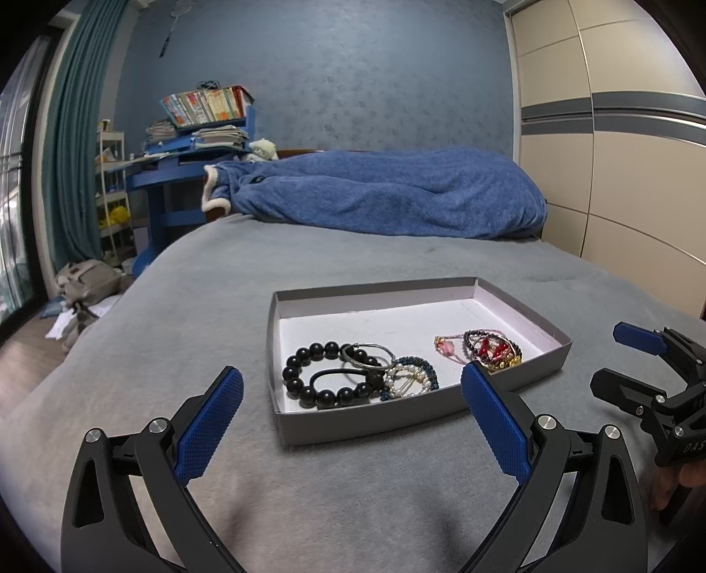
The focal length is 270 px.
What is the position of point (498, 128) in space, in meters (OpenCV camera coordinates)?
(1.107, -1.238, 1.579)

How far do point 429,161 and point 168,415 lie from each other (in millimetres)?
1285

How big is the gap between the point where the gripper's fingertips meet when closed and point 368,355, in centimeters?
13.7

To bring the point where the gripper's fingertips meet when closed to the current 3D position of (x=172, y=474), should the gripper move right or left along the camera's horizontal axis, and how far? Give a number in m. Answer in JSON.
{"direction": "left", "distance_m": 0.044}

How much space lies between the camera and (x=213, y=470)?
131 mm

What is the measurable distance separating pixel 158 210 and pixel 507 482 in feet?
6.648

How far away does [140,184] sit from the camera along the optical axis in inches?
43.55

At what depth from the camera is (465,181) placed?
3.256ft

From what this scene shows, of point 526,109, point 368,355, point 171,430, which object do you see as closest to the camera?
point 171,430

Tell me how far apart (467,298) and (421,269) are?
15.9 cm

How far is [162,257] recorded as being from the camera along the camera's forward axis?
1.563 feet

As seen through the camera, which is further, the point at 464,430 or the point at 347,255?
the point at 347,255

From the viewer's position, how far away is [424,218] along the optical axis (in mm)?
955

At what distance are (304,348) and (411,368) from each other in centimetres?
10.0

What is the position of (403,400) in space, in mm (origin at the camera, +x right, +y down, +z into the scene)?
(32, 70, 161)

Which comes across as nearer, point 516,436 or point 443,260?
point 516,436

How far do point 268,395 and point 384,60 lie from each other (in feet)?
6.640

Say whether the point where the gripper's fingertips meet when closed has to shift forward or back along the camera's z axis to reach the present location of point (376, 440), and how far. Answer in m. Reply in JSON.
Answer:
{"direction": "forward", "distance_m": 0.038}

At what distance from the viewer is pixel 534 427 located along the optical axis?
0.200 ft

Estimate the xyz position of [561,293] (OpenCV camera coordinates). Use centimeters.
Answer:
(43.3, 0.6, 44.3)

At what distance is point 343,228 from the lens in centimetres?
94.4

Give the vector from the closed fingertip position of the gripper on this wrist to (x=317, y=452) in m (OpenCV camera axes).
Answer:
(-0.024, 0.073, 0.027)

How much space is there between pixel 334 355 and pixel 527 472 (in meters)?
0.219

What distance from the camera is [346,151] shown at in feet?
3.818

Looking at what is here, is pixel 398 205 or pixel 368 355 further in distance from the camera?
pixel 398 205

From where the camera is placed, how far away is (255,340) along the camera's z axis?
27.9 centimetres

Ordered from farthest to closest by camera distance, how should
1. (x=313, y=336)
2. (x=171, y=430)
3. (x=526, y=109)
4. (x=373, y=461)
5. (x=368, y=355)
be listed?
(x=526, y=109) > (x=313, y=336) > (x=368, y=355) > (x=373, y=461) > (x=171, y=430)
